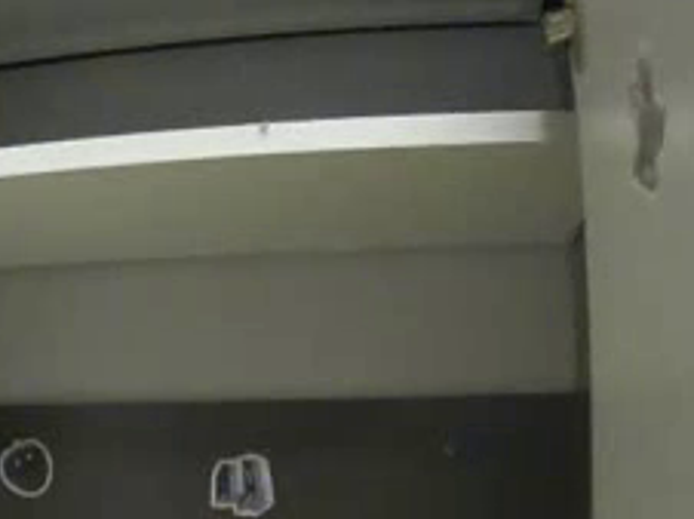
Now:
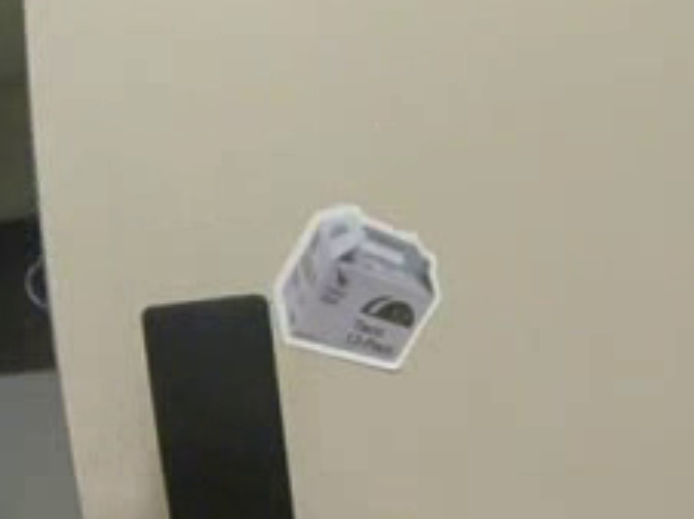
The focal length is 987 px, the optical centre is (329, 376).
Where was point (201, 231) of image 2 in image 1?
moved
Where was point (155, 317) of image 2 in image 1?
moved
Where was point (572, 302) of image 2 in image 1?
moved
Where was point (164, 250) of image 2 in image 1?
moved
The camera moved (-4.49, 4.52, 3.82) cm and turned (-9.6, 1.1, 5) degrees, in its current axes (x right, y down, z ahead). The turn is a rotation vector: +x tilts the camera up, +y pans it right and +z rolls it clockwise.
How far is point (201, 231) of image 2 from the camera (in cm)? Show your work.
Same point in image 1: it moved, so can't triangulate
Estimated depth ≈ 30.3 cm
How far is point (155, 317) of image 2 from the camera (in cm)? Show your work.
Same point in image 1: it moved, so can't triangulate
Estimated depth ≈ 30.1 cm
